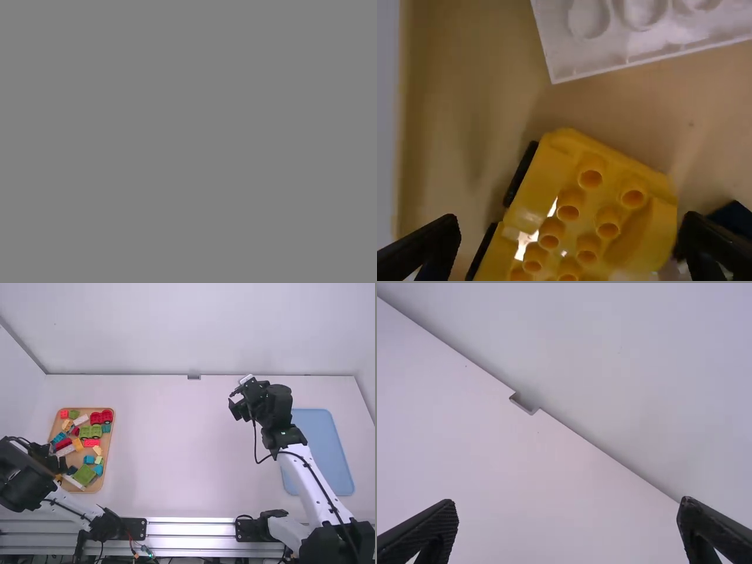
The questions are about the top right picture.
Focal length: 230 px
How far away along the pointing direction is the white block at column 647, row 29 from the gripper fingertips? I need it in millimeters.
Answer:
6
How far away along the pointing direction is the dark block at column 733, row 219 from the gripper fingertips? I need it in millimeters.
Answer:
6
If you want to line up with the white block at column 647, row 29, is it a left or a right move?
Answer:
right
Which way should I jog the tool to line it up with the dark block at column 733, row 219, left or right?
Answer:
right
